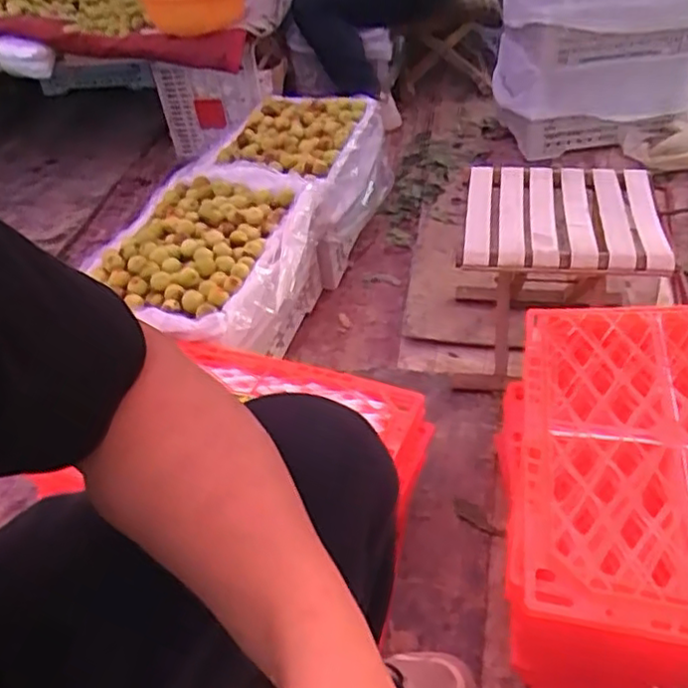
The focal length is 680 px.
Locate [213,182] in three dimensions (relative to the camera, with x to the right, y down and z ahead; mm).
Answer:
(-261, -322, 1357)

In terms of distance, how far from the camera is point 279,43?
2.084m

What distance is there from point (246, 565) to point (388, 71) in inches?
85.29

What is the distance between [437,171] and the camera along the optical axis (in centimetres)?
184.1

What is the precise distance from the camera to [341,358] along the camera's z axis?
52.49 inches

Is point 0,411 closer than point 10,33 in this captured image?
Yes

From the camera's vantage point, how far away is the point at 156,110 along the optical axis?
2210 mm

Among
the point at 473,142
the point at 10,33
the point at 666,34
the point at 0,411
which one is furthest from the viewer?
the point at 473,142

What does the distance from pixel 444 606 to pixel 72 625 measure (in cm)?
57.9

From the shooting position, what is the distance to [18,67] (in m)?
1.727

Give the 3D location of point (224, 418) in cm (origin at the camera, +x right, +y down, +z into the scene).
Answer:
(-6.6, 4.1, 37.6)

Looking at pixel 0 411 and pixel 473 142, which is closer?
pixel 0 411

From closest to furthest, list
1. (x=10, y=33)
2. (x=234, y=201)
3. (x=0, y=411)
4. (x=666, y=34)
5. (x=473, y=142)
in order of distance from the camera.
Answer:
(x=0, y=411) < (x=234, y=201) < (x=666, y=34) < (x=10, y=33) < (x=473, y=142)

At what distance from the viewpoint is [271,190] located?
4.317 ft

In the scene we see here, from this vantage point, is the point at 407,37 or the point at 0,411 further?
the point at 407,37

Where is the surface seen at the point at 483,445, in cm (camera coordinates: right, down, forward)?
(22.2, 16.2, 107.9)

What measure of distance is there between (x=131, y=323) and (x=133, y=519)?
4.32 inches

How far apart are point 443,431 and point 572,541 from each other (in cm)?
49.3

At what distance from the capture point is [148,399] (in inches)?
14.42

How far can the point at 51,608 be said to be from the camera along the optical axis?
0.427m

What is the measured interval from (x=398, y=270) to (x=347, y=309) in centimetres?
16.7

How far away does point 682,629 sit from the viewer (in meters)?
0.566

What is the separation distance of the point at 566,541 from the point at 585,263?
0.481 meters
